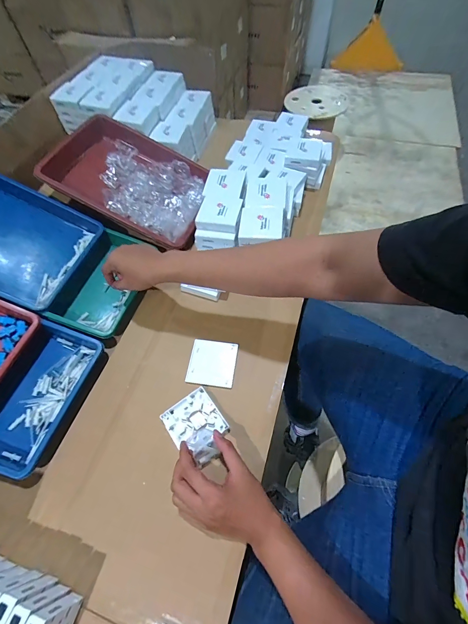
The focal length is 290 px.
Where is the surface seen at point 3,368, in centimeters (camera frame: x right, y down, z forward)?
(-39.8, 9.8, 50.2)

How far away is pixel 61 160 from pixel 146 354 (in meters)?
0.487

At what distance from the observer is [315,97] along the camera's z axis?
60.70 inches

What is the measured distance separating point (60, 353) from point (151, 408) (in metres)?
0.202

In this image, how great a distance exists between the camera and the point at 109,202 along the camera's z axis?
0.674 m

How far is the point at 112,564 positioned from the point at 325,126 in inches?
78.23

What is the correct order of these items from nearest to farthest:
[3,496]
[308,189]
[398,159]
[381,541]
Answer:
1. [381,541]
2. [3,496]
3. [308,189]
4. [398,159]

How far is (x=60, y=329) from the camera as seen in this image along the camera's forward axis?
54.2 centimetres

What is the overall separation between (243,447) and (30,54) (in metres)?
2.800

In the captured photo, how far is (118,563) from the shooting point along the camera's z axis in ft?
1.353

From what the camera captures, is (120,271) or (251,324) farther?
(251,324)

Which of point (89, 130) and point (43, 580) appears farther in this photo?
point (89, 130)

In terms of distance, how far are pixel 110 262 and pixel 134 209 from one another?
0.214 meters

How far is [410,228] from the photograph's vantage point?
306 mm

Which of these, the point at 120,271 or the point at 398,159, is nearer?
the point at 120,271

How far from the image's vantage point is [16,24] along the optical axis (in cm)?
178.3

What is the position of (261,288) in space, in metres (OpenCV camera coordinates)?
(0.043, -0.037, 0.445)

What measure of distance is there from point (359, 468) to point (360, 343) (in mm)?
215

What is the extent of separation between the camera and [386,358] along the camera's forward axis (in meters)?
0.520

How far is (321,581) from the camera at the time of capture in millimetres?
328

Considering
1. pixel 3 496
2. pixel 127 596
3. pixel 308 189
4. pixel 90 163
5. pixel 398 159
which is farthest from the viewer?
pixel 398 159

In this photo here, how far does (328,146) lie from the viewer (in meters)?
0.789

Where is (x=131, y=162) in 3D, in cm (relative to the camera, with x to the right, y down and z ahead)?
(-25.9, -37.7, 73.4)
